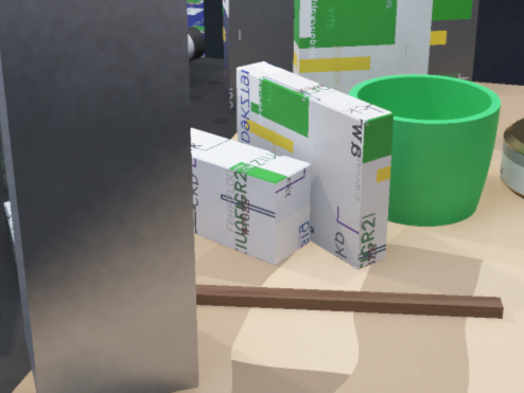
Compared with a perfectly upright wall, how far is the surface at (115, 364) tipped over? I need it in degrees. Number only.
0
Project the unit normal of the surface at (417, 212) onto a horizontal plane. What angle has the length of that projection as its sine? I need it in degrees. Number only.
79
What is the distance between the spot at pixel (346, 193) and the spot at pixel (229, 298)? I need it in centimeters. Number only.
8
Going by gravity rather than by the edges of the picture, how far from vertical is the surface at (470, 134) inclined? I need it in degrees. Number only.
1
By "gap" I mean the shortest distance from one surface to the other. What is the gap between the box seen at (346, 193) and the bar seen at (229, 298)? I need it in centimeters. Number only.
3
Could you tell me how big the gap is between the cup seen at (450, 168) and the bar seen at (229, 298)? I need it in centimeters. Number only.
8
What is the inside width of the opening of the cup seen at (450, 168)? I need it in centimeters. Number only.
8
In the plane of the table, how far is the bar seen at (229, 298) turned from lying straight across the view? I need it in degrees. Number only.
3
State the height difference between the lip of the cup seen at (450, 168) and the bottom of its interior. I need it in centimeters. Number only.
6
